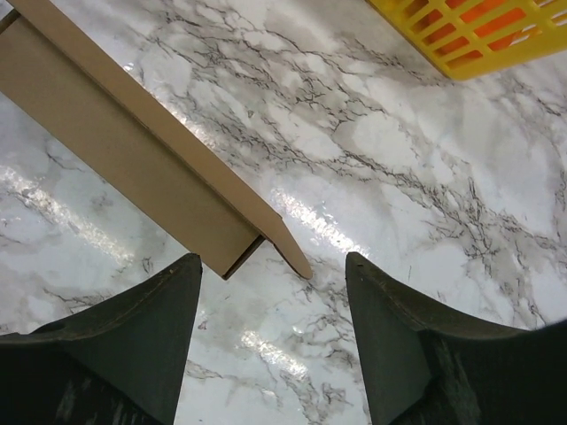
- left/right shift for the cardboard @ <58, 75>: left 116 mm
- the basket @ <471, 39> L-R distance from jaws: right 144 mm
- fingertip plane to the basket @ <471, 39>: 179 mm
